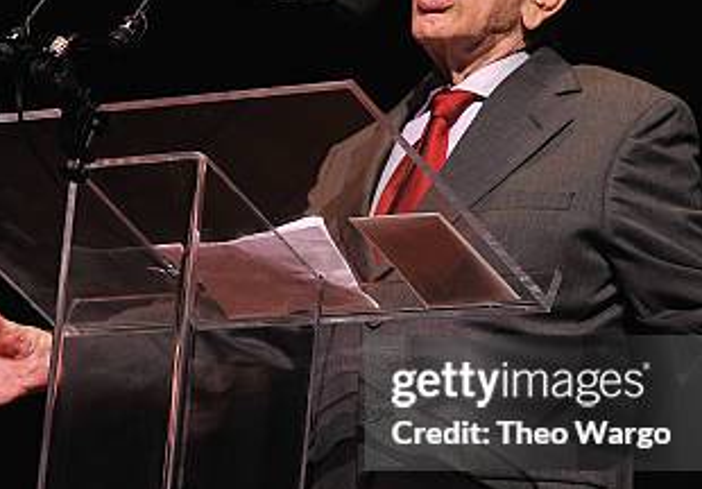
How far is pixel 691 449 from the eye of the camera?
558 cm

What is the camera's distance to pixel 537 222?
15.8 ft

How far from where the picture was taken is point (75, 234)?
406 centimetres

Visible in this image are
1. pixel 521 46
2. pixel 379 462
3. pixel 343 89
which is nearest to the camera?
pixel 343 89

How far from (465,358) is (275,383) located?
494 millimetres

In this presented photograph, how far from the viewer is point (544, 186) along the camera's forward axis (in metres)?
4.87

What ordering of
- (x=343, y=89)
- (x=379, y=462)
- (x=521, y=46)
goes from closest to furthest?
1. (x=343, y=89)
2. (x=379, y=462)
3. (x=521, y=46)

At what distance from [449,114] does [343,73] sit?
80.8 inches

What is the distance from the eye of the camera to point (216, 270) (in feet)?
13.6

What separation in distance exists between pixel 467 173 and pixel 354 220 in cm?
88

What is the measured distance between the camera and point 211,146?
3.91 m

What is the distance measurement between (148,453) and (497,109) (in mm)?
1265

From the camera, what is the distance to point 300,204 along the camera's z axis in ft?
13.2

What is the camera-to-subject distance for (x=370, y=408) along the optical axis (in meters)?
4.51

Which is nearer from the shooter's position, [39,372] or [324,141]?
[324,141]

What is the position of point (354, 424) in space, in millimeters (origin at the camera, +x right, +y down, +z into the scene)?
(4, 204, 4568)

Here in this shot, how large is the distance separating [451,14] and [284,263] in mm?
1390

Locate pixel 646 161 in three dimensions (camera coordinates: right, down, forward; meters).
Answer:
(0.36, -0.10, 4.91)

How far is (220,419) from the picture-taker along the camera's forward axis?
4.06 meters

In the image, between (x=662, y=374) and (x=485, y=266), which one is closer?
(x=485, y=266)

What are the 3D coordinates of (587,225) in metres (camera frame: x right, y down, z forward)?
(0.28, -0.02, 4.79)

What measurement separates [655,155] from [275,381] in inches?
36.5

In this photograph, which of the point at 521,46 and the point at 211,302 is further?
the point at 521,46
